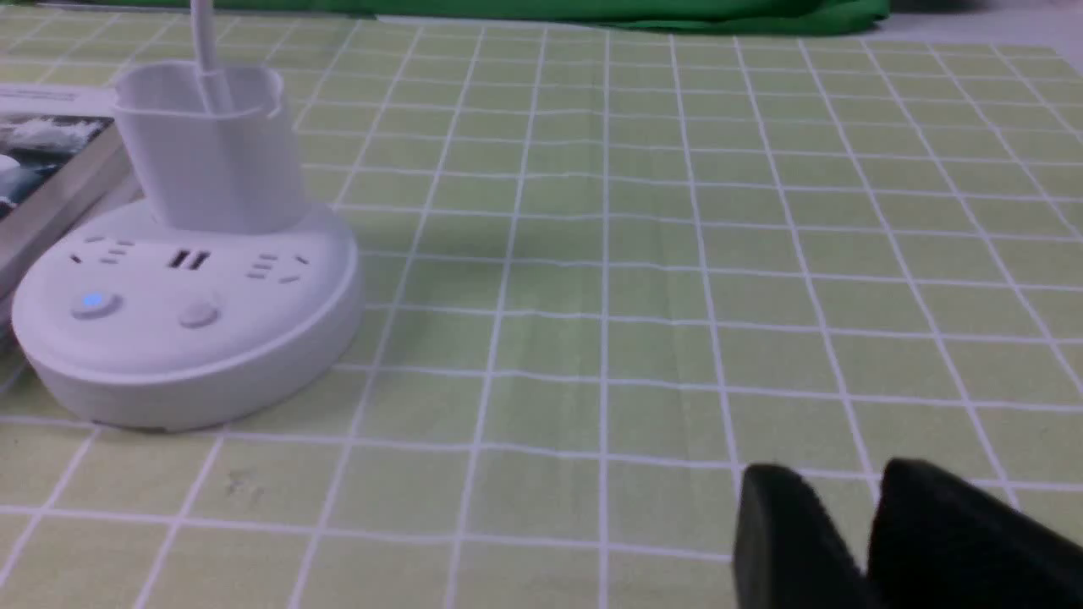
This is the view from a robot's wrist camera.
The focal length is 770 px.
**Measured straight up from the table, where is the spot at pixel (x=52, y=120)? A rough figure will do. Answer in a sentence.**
It's 4 cm up.

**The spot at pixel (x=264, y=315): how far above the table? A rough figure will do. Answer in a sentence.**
It's 3 cm up.

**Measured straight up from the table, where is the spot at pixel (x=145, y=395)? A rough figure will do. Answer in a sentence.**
It's 2 cm up.

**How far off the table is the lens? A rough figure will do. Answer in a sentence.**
The camera is at 23 cm.

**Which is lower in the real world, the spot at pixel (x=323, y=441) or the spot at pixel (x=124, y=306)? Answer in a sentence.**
It's the spot at pixel (x=323, y=441).

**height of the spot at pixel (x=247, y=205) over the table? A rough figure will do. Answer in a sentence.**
Its height is 5 cm.

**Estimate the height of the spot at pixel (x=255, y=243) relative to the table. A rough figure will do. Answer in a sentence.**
Its height is 3 cm.

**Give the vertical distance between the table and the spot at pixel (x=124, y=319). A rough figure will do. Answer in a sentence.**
It's 3 cm up.

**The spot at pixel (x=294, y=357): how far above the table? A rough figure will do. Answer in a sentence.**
It's 2 cm up.

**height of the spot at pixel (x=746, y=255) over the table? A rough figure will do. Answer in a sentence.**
It's 0 cm up.

